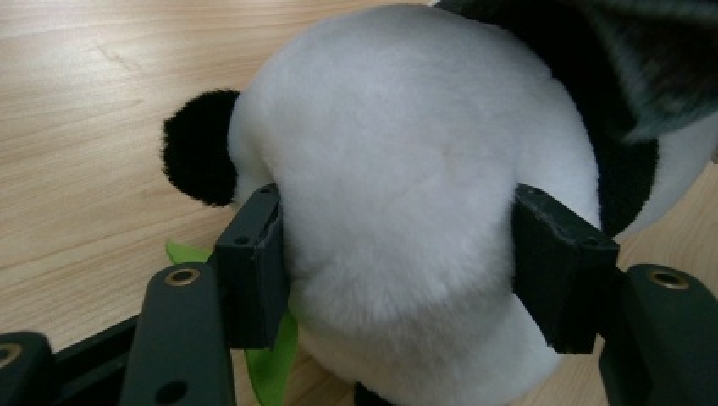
In the real scene, the spot at pixel 104,352 and the spot at pixel 408,263 are separated by 66 millimetres, point to point.
In the real scene, the spot at pixel 679,219 and the spot at pixel 55,290 are separated by 411 millimetres, point to point.
In the real scene, the spot at pixel 590,295 and the spot at pixel 483,63 are separated by 74 millimetres, point to point.
From the lens, the spot at pixel 122,225 is about 149 millimetres away.
Given the spot at pixel 408,263 and the spot at pixel 104,352, the farther one from the lens is the spot at pixel 408,263.
